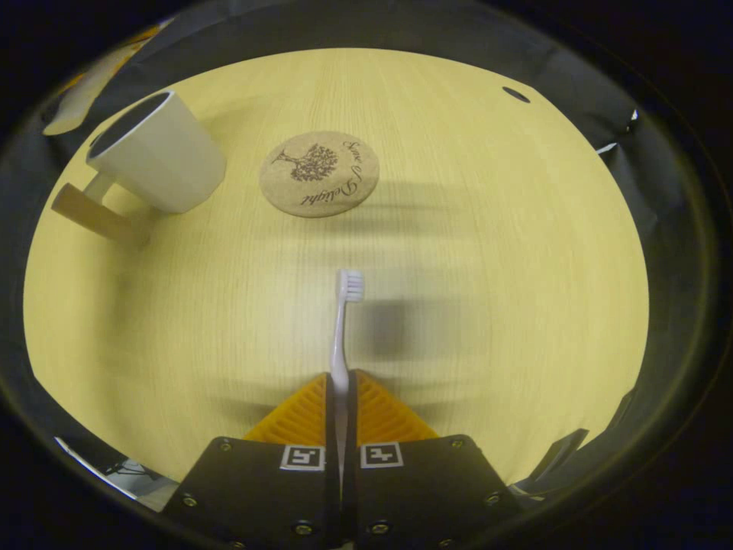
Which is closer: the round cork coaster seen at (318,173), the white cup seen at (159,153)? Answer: the white cup
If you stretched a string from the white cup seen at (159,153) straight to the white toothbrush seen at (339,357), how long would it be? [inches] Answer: about 6.7 in
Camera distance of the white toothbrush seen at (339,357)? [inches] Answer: about 5.1 in
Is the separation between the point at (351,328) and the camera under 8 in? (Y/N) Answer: Y
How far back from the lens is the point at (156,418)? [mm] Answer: about 112 mm
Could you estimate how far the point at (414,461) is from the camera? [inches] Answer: about 2.3 in
